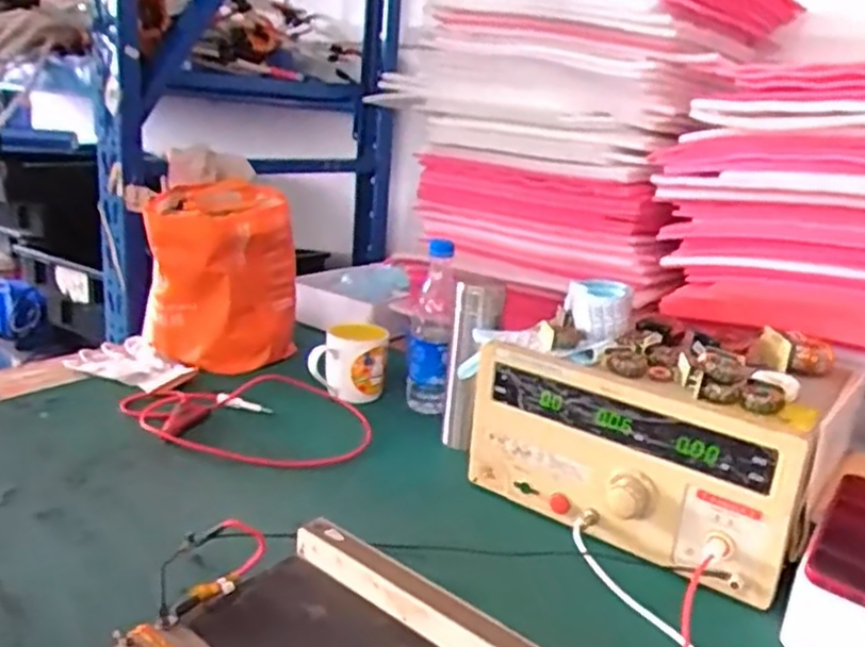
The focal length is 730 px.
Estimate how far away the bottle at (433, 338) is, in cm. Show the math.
Edge pixels: (440, 238), (421, 414)
True size ≈ 23.4 cm
Size in the image = √((440 - 421)² + (414 - 238)²) = 177 px
Depth = focal length · true size / size in the image = 730 · 23.4 / 177 = 96.5 cm
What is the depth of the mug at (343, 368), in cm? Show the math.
Edge pixels: (306, 361), (387, 361)
True size ≈ 11.0 cm
Size in the image = 387 - 306 = 81 px
Depth = focal length · true size / size in the image = 730 · 11.0 / 81 = 99.1 cm
